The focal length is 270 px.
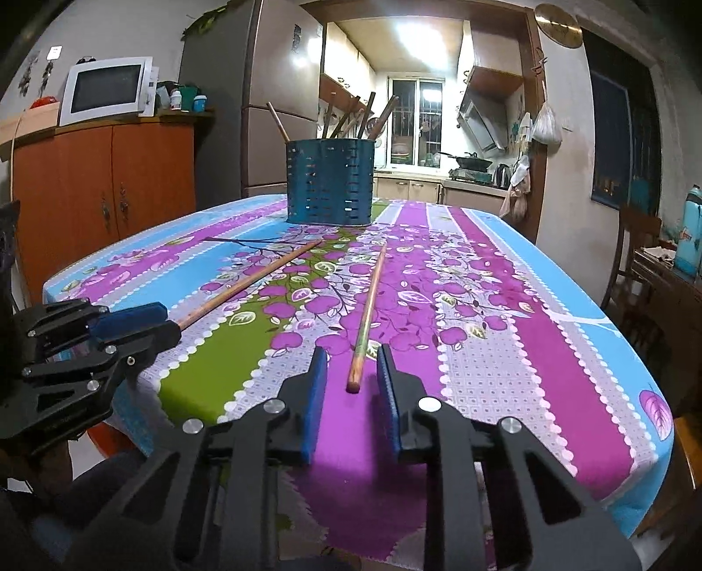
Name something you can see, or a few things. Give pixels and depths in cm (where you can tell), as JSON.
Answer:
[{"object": "orange cabinet", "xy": [101, 189]}, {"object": "fridge", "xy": [263, 101]}, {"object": "blue perforated holder", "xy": [329, 185], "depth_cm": 39.4}, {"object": "microwave", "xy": [105, 88]}]

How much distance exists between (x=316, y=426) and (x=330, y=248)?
0.250 metres

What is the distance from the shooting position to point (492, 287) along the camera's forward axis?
0.750 feet

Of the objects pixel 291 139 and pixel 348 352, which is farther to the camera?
pixel 291 139

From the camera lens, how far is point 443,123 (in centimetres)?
301.3

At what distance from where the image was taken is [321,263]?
26.8cm

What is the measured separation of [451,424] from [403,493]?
3.9 cm

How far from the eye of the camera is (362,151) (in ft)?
1.199

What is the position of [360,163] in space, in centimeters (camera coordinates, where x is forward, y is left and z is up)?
(37.5, -1.2, 19.1)

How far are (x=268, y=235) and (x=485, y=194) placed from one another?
1607 mm

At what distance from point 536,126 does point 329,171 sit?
4.533 ft

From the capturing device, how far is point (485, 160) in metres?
1.922

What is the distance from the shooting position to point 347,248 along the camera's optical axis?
31.5 centimetres

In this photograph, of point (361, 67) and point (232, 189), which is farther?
point (361, 67)

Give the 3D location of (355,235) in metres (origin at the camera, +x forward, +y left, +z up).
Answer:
(0.370, -0.004, 0.076)

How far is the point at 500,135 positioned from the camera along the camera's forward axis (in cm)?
176.5

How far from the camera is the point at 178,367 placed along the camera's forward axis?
4.84 inches

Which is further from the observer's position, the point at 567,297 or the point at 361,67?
the point at 361,67
